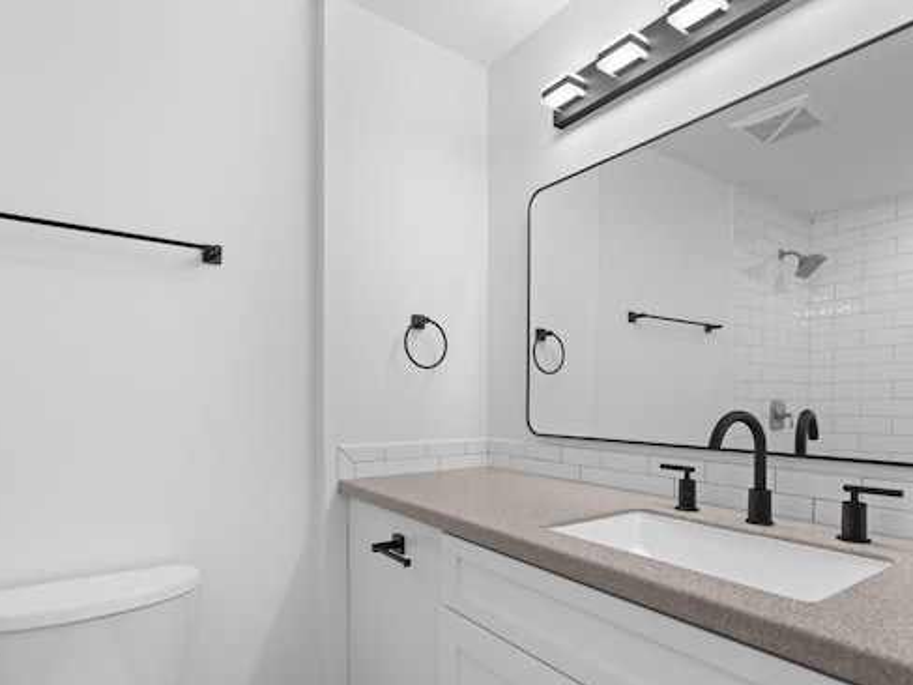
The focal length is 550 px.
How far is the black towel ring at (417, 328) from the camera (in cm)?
184.5
